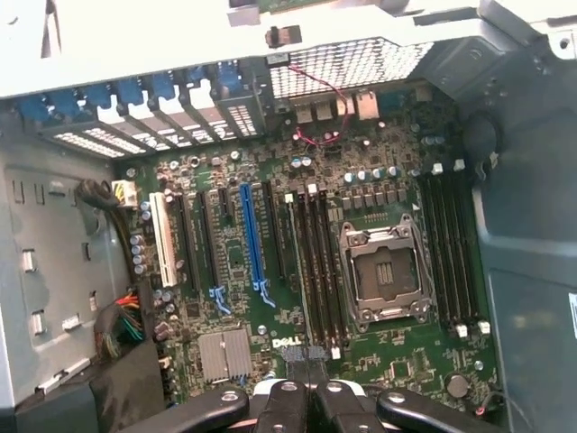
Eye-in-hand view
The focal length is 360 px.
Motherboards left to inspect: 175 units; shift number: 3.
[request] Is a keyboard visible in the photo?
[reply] No, no keyboard is visible in the photo.
[request] What is the depth value of the surface at <122, 210>? Use a full sentence.
[reply] Measured from the camera, the surface at <122, 210> is 0.327 meters away.
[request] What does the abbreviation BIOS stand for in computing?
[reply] Basic Input/Output System
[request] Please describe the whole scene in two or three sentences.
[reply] An open metal computer case is seen from above, with a green Dell motherboard fitted inside. The board carries a metal-framed processor socket, upright memory slots on both sides of it, and a row of expansion slots that includes one blue and one white slot. Bundled cables lie on the left, and black gripper fingers reach in from the bottom edge.
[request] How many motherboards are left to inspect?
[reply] There are 175 motherboards left to inspect.
[request] Give the depth of the CPU socket at <383, 276> relative to the camera. Use a full sentence.
[reply] Along the camera's viewing axis, the CPU socket at <383, 276> is 0.330 meters out.
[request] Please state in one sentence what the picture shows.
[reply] The picture shows the inside of an open computer case with a green motherboard, with the black fingers of a gripper at the bottom edge.
